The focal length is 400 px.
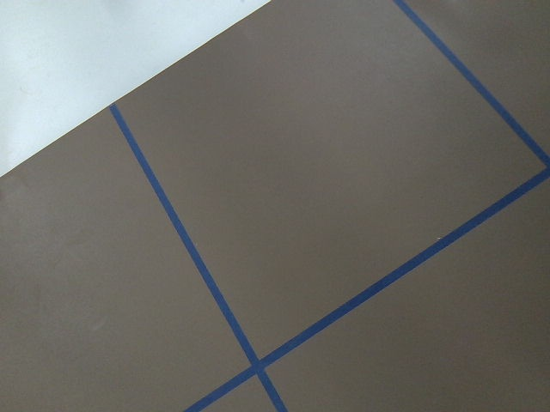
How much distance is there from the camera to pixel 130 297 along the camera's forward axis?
0.49 metres

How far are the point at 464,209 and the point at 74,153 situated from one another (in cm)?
50.9

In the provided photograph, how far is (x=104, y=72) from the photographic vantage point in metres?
0.70

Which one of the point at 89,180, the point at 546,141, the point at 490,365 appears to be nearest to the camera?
the point at 490,365

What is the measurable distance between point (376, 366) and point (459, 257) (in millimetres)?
152

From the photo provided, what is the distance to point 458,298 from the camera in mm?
439

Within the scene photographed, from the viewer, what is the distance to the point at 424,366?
42.7cm

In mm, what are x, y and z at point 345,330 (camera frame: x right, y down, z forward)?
(79, 138, 446)

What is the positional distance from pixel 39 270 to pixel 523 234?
0.59 metres

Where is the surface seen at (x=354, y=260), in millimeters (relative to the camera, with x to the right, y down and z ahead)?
(93, 62, 464)

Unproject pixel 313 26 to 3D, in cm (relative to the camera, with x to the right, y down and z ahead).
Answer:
(5.3, -25.2, 55.2)

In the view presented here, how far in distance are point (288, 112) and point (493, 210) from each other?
27.5 cm

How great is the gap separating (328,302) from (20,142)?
0.59 meters

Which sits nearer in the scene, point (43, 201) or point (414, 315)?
point (414, 315)

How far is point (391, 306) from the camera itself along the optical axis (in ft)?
1.47

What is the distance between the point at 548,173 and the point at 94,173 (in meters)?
0.56

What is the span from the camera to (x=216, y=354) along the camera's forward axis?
1.499 feet

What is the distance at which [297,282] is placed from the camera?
46.6 cm

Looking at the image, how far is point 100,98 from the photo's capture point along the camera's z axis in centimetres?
68.3

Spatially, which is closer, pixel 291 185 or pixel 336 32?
pixel 291 185

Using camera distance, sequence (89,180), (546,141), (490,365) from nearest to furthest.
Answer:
(490,365) → (546,141) → (89,180)

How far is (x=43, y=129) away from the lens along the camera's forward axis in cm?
68.2
